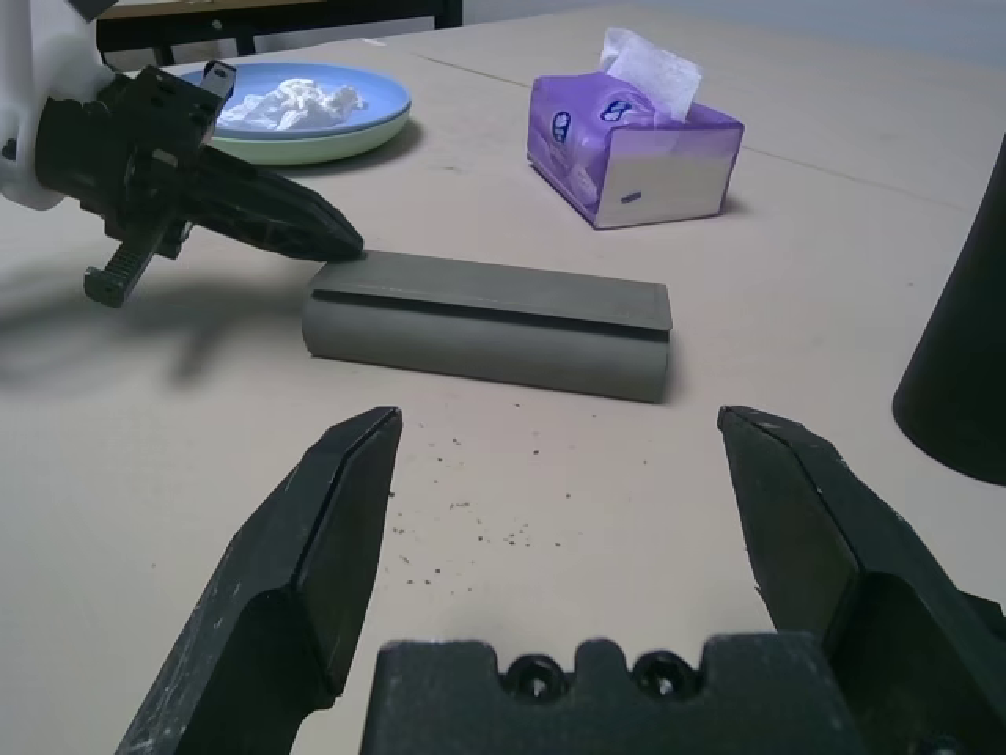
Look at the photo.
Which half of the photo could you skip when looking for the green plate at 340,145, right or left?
right
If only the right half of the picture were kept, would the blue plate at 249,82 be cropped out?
yes
